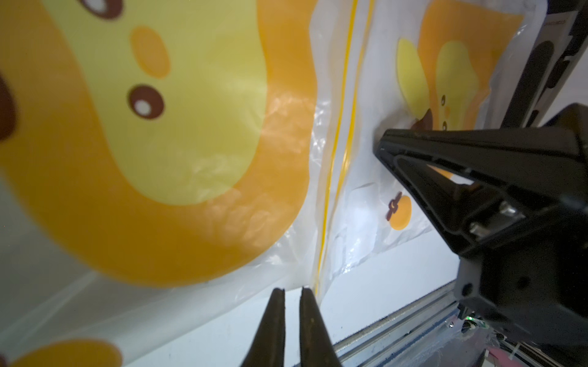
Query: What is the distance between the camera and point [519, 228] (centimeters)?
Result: 9.3
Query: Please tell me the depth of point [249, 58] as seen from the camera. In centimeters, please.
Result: 7.8
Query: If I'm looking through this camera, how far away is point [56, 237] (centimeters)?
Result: 6.8
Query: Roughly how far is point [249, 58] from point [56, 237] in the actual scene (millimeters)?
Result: 88
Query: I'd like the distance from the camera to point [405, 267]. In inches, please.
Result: 8.1
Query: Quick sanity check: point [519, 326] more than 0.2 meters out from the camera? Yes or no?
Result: No
